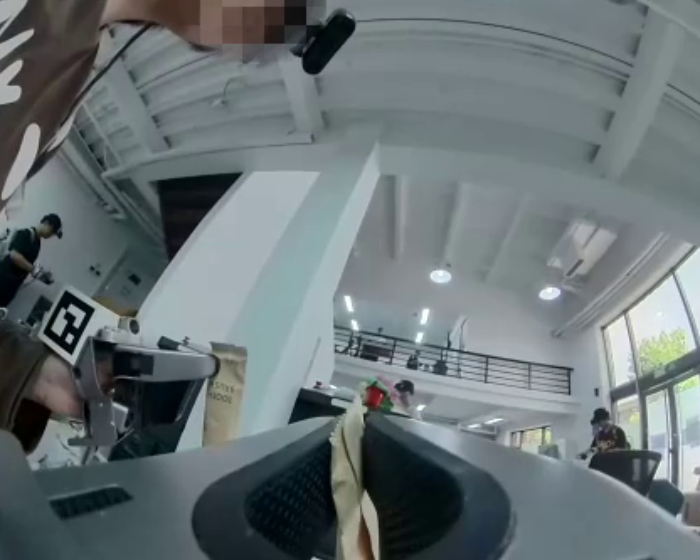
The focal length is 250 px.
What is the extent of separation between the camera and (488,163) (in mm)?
1265

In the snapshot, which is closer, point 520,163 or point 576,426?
point 520,163

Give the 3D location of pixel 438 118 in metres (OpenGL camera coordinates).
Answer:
(0.531, 0.994, -1.366)

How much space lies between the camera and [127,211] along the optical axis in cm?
271.7

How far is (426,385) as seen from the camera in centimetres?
616.5

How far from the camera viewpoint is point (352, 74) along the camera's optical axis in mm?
1294

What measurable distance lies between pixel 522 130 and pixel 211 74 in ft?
6.897

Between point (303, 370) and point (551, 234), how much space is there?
6692 mm

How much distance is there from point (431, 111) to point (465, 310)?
6908 mm

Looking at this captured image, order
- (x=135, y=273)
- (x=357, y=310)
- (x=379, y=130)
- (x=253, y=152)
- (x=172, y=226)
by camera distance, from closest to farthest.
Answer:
1. (x=379, y=130)
2. (x=253, y=152)
3. (x=172, y=226)
4. (x=135, y=273)
5. (x=357, y=310)

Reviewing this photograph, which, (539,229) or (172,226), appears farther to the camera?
(539,229)

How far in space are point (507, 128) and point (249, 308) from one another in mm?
1688

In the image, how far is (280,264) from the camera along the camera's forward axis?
2.935 feet

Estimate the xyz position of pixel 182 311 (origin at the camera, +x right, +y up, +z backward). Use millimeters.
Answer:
(-910, -167, -1239)

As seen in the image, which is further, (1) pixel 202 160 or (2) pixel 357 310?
(2) pixel 357 310

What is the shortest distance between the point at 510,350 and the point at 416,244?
4075mm

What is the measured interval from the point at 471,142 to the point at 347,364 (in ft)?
21.287

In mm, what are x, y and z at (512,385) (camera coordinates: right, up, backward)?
(4192, -2722, -5559)

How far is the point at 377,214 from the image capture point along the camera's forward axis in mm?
6771

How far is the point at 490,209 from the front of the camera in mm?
5403

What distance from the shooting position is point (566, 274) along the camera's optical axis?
4.363 metres

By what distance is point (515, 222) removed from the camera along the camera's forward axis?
527.7 cm

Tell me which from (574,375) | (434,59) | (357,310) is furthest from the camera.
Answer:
(357,310)
